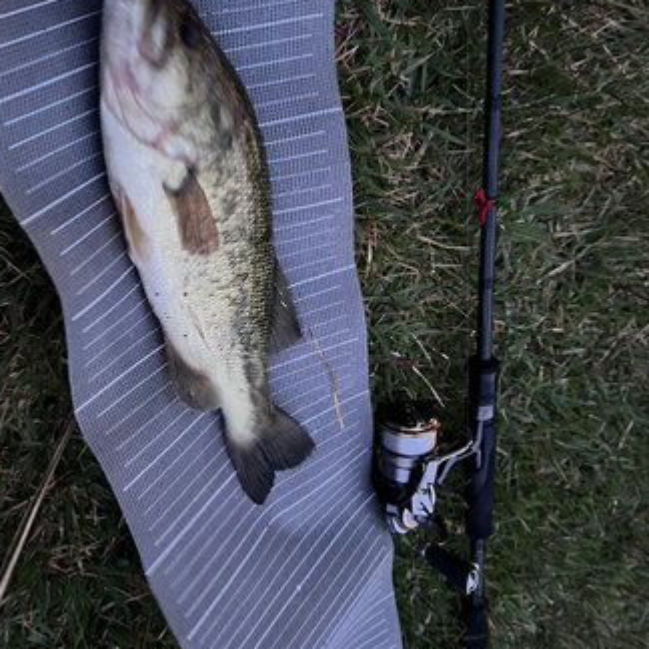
* **distance from camera to the largemouth bass at pixel (197,213):** 53.9 centimetres.
* **the spinning reel at pixel (417,481) grasp width:** 7.4 centimetres.
* **the spinning reel at pixel (417,481) maximum length:** 13.9 centimetres.
* **d(the largemouth bass at pixel (197,213), the dry grass blade at pixel (11,567)):** 27.1 centimetres.
* **measured depth of the spinning reel at pixel (417,481):** 69.1 centimetres.
